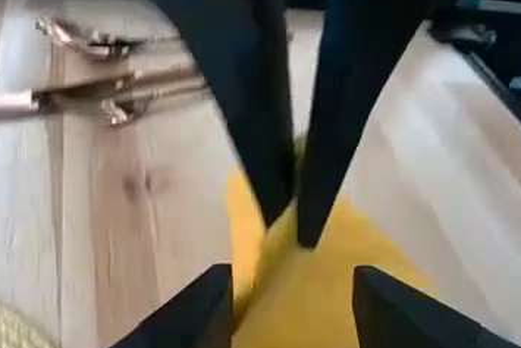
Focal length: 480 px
Query: in this photo, which way does the napkin at [310, 347] have to slide to end up at the cutlery at [97, 82]: right or left?
A) right
B) left
Result: B)
Query: fingertips past the napkin at [310, 347] after moving the gripper 18 centimeters forward?
A) Yes
B) No
Result: A)
Query: Select up or down. In the frame, which way is the napkin at [310, 347] from the cutlery at [97, 82]?
A) down
B) up
Result: A)
